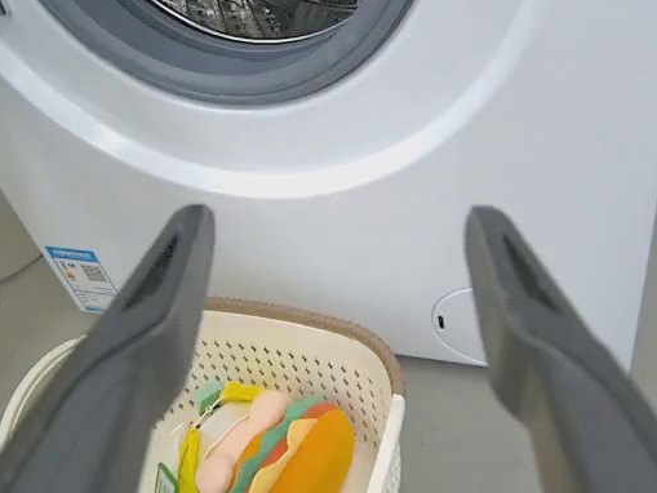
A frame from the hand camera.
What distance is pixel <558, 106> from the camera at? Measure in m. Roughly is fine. 0.40 m
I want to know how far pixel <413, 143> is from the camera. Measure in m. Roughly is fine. 0.46 m
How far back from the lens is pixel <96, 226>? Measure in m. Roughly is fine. 0.63 m
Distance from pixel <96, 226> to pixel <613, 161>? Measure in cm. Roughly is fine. 48 cm
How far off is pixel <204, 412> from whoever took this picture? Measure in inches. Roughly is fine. 23 in
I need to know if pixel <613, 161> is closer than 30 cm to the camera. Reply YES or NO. NO
